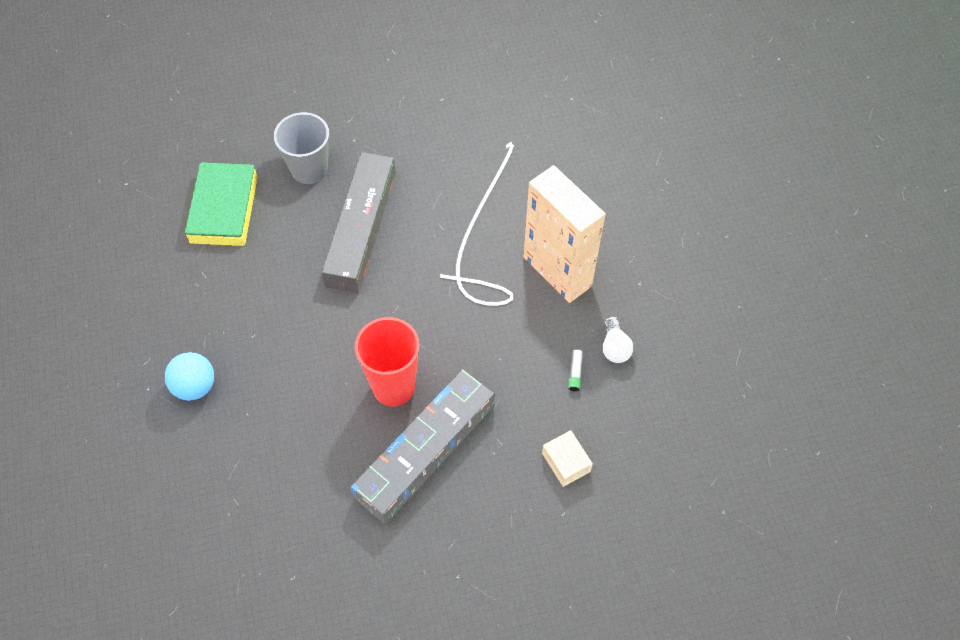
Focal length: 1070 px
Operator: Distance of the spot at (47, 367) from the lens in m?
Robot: I'd estimate 1.31m.
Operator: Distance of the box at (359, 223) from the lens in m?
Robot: I'd estimate 1.36m.
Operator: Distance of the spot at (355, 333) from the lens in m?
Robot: I'd estimate 1.33m.
